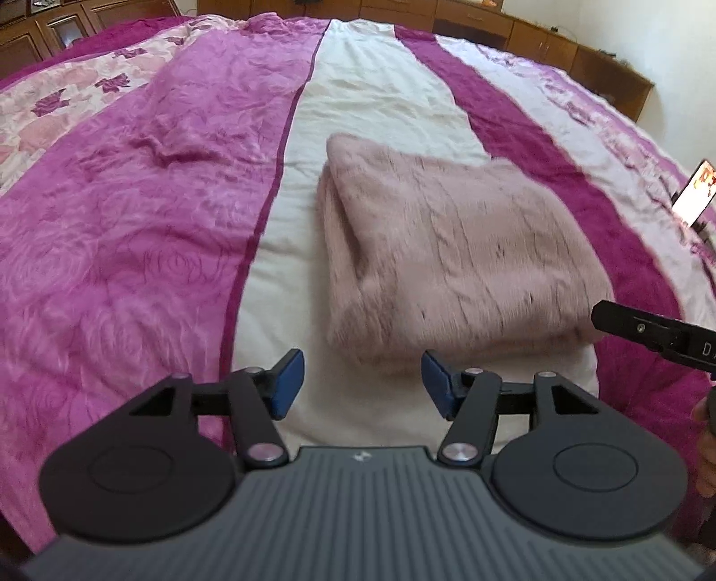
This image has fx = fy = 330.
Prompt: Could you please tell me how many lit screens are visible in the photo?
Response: One

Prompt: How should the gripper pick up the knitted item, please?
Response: Gently, keeping the folds together

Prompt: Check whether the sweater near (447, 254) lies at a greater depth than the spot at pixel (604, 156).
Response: no

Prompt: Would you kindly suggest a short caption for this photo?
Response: Folded knit item on a bed

